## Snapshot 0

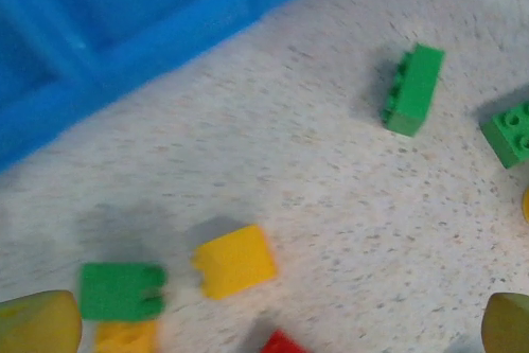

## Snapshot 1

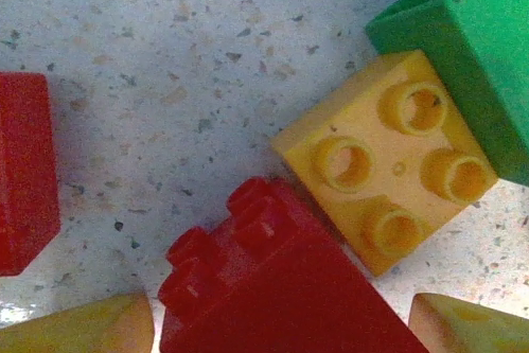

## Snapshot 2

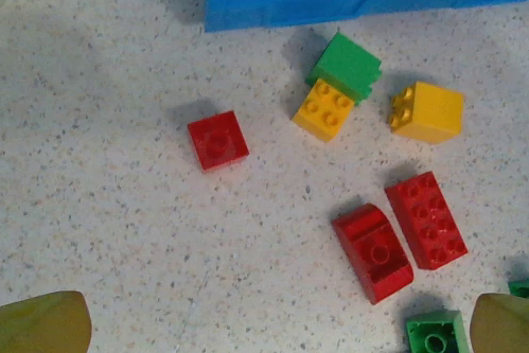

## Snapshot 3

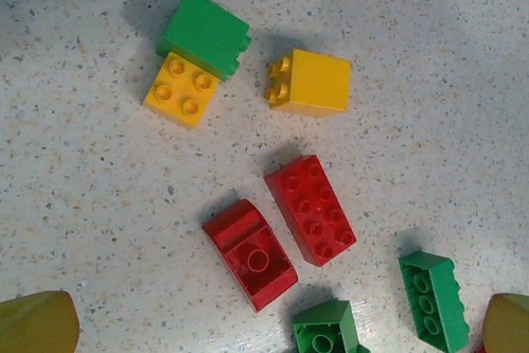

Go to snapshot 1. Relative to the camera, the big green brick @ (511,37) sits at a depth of 62 millimeters.
